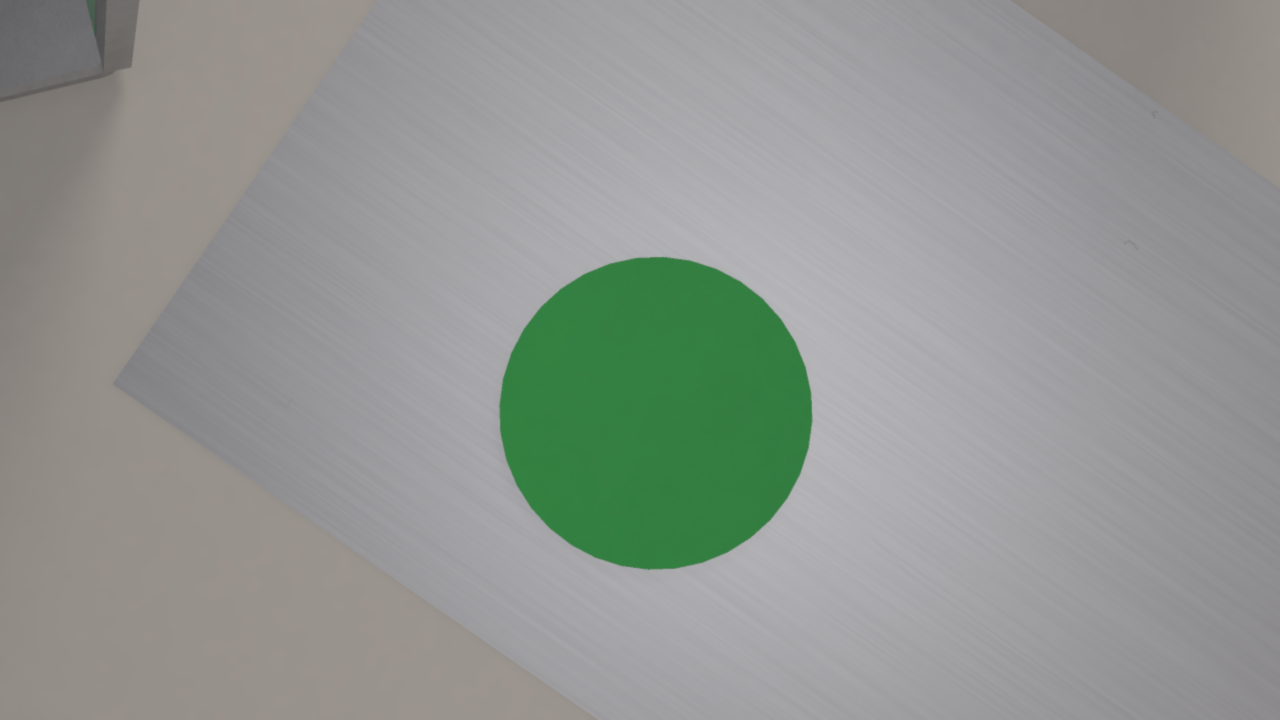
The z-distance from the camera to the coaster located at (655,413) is 65.5 centimetres.
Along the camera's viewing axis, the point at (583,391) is 65.5 centimetres out.
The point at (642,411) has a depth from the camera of 65.5 centimetres.
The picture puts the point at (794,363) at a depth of 65.4 centimetres.
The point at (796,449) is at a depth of 65.5 centimetres.
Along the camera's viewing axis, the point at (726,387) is 65.5 centimetres out.
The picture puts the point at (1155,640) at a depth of 66.0 centimetres.
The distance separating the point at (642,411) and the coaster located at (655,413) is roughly 0.4 centimetres.
